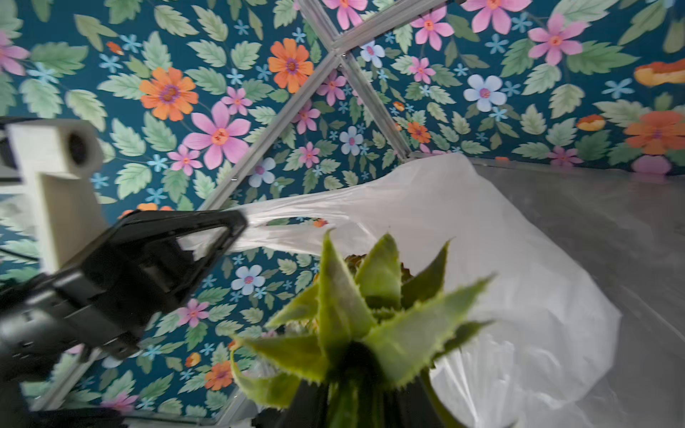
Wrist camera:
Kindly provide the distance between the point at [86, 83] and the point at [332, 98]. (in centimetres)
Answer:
52.2 centimetres
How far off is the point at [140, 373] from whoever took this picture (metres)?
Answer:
0.604 metres
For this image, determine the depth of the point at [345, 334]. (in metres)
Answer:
0.074 metres
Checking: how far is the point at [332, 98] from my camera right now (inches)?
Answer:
28.1 inches
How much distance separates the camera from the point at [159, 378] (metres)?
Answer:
0.631 metres
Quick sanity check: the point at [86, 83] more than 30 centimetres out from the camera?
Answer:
yes
